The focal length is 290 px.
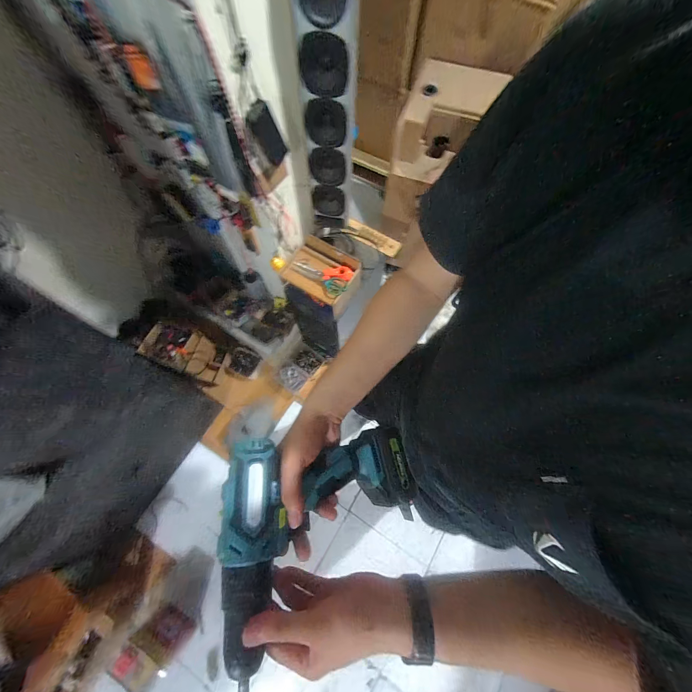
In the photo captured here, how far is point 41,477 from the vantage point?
76.3cm

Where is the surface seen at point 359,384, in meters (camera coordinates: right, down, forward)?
(0.017, 0.050, 0.379)

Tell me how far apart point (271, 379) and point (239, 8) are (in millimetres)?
1263

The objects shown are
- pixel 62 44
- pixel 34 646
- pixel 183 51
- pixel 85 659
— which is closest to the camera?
pixel 183 51

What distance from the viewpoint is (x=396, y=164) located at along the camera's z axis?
1183 millimetres

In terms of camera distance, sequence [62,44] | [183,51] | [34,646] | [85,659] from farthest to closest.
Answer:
[85,659] > [34,646] > [62,44] > [183,51]

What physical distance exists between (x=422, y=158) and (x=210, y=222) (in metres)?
0.910

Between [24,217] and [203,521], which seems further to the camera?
[203,521]

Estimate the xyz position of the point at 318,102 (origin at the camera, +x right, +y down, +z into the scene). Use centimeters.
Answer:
(-6.6, -58.3, 69.9)

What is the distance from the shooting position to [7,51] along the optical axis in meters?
0.723

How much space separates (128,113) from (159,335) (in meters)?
0.865

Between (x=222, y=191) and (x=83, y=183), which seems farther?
(x=83, y=183)

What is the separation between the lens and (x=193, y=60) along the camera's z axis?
1.687 ft

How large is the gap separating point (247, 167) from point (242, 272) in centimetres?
63.9

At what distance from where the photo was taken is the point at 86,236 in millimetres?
1164

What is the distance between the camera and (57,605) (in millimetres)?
1037

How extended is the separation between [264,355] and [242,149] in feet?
3.375

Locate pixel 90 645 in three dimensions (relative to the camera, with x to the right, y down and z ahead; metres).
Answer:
(-0.934, 1.095, 1.070)

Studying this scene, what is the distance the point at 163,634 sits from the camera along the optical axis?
1.093 meters

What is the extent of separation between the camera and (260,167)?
2.341ft

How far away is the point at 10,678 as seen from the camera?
90.3 cm

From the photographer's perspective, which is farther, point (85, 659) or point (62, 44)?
point (85, 659)

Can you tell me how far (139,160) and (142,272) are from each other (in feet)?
1.911
